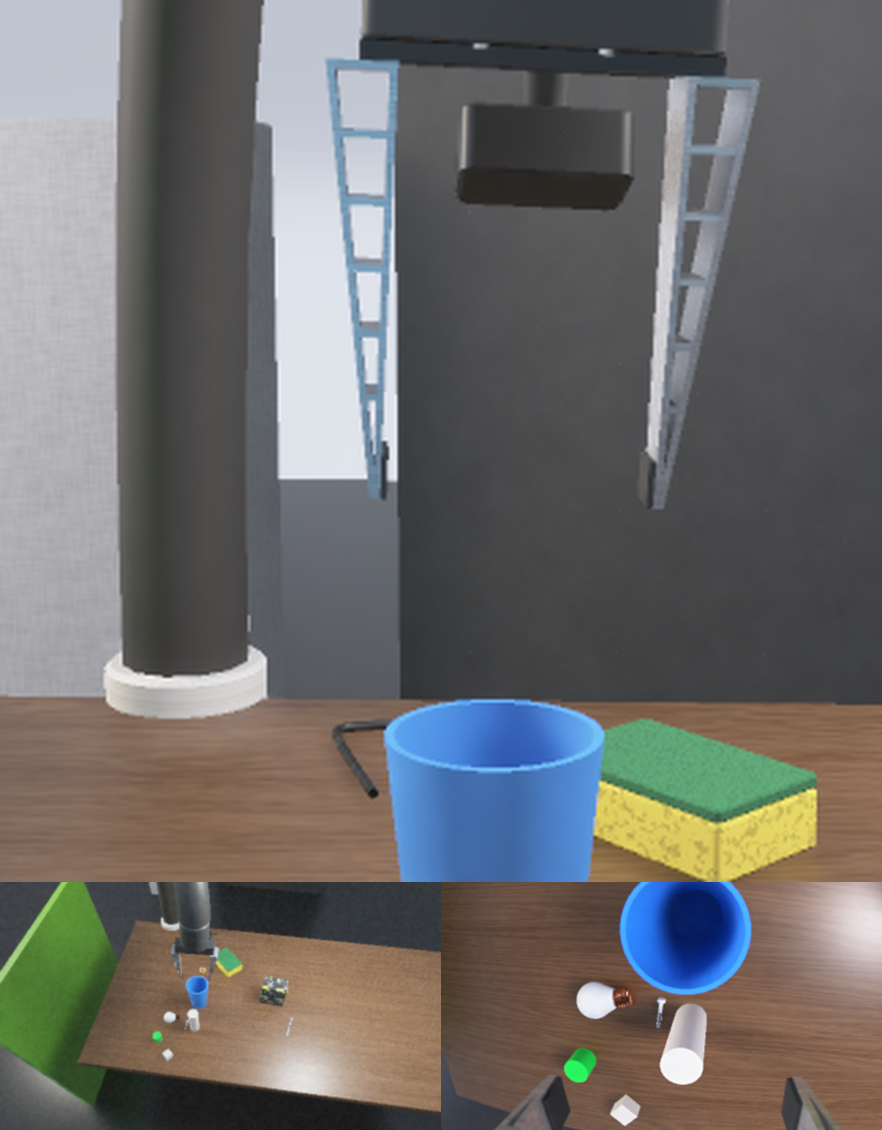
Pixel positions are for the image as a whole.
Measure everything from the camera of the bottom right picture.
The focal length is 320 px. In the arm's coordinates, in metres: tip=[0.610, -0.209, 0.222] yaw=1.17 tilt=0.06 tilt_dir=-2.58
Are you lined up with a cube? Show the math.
Cube: pixel (626, 1110)
Spot straight below the gripper: (700, 962)
Gap right in the picture ≈ -0.079 m
Gap up in the picture ≈ -0.151 m
Picture right, in the arm's axes = (cos(yaw), sin(yaw)) = (cos(1.17), sin(1.17)) = (0.390, 0.921)
Picture up, in the arm's axes = (-sin(yaw), cos(yaw)) = (-0.921, 0.390)
Move = gap right * picture right + gap up * picture up = -0.079 * (0.390, 0.921) + (-0.151) * (-0.921, 0.390) = (0.108, -0.132) m
New position = tip + move = (0.610, -0.209) + (0.108, -0.132) = (0.718, -0.341) m
Length of the move = sqrt(0.108^2 + (-0.132)^2) = 0.171 m
Lined up (within 0.02 m)? 0.171 >= 0.02, so no
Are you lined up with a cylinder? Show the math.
Cylinder: pixel (685, 1045)
Spot straight below the gripper: (700, 962)
Gap right in the picture ≈ -0.006 m
Gap up in the picture ≈ -0.039 m
Picture right, in the arm's axes = (cos(yaw), sin(yaw)) = (cos(1.17), sin(1.17)) = (0.390, 0.921)
Picture up, in the arm's axes = (-sin(yaw), cos(yaw)) = (-0.921, 0.390)
Move = gap right * picture right + gap up * picture up = -0.006 * (0.390, 0.921) + (-0.039) * (-0.921, 0.390) = (0.034, -0.021) m
New position = tip + move = (0.610, -0.209) + (0.034, -0.021) = (0.644, -0.230) m
Length of the move = sqrt(0.034^2 + (-0.021)^2) = 0.040 m
Lined up (within 0.02 m)? 0.040 >= 0.02, so no
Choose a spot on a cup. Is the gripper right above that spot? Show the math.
Cup: pixel (685, 929)
Spot straight below the gripper: (700, 962)
Gap right in the picture ≈ -0.012 m
Gap up in the picture ≈ 0.031 m
Picture right, in the arm's axes = (cos(yaw), sin(yaw)) = (cos(1.17), sin(1.17)) = (0.390, 0.921)
Picture up, in the arm's axes = (-sin(yaw), cos(yaw)) = (-0.921, 0.390)
Move = gap right * picture right + gap up * picture up = -0.012 * (0.390, 0.921) + 0.031 * (-0.921, 0.390) = (-0.033, 0.001) m
New position = tip + move = (0.610, -0.209) + (-0.033, 0.001) = (0.577, -0.208) m
Length of the move = sqrt((-0.033)^2 + 0.001^2) = 0.033 m
Lined up (within 0.02 m)? 0.033 >= 0.02, so no
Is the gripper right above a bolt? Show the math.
Bolt: pixel (660, 1010)
Spot straight below the gripper: (700, 962)
Gap right in the picture ≈ -0.038 m
Gap up in the picture ≈ -0.043 m
Picture right, in the arm's axes = (cos(yaw), sin(yaw)) = (cos(1.17), sin(1.17)) = (0.390, 0.921)
Picture up, in the arm's axes = (-sin(yaw), cos(yaw)) = (-0.921, 0.390)
Move = gap right * picture right + gap up * picture up = -0.038 * (0.390, 0.921) + (-0.043) * (-0.921, 0.390) = (0.025, -0.052) m
New position = tip + move = (0.610, -0.209) + (0.025, -0.052) = (0.635, -0.261) m
Length of the move = sqrt(0.025^2 + (-0.052)^2) = 0.058 m
Lined up (within 0.02 m)? 0.058 >= 0.02, so no
